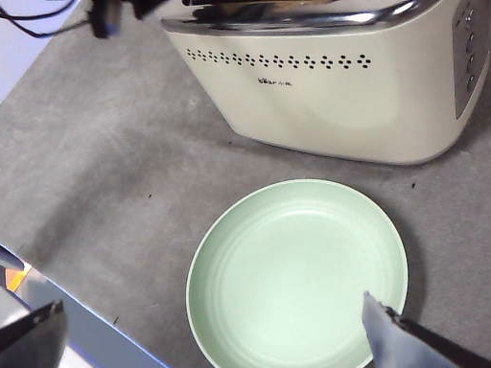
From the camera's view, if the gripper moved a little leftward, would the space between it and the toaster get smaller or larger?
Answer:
larger
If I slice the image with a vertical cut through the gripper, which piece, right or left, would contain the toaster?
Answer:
right
